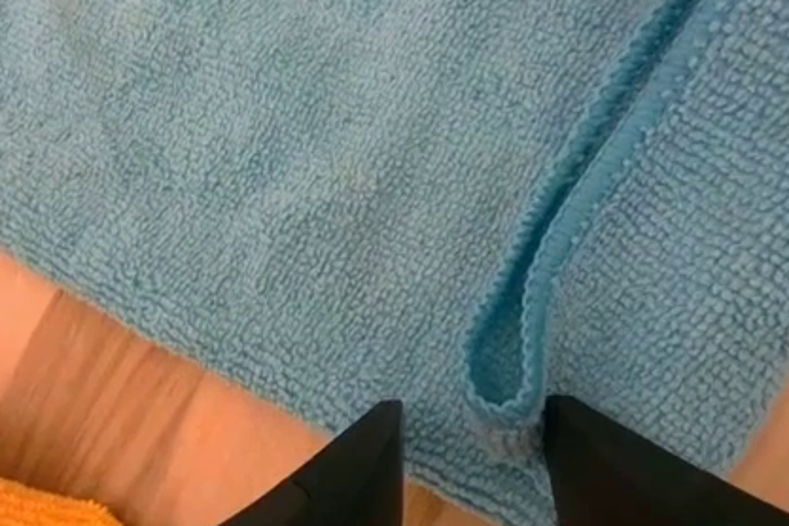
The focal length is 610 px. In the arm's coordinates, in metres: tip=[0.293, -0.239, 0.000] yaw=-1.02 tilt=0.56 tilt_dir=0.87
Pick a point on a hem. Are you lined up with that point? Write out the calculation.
Hem: pixel (538, 313)
Spot straight below the gripper: (472, 424)
Gap right in the image ~ 0.013 m
Gap up in the image ~ 0.020 m
Image right, in the arm's axes = (cos(yaw), sin(yaw)) = (cos(-1.02), sin(-1.02)) = (0.523, -0.852)
Image up, in the arm's axes = (-sin(yaw), cos(yaw)) = (0.852, 0.523)
Move = gap right * image right + gap up * image up = 0.013 * (0.523, -0.852) + 0.020 * (0.852, 0.523) = (0.024, -0.001) m
Goal = tip + move = (0.293, -0.239) + (0.024, -0.001) = (0.317, -0.240) m
Length of the move = sqrt(0.024**2 + (-0.001)**2) = 0.024 m
Lined up (within 0.02 m)? 0.024 >= 0.02, so no
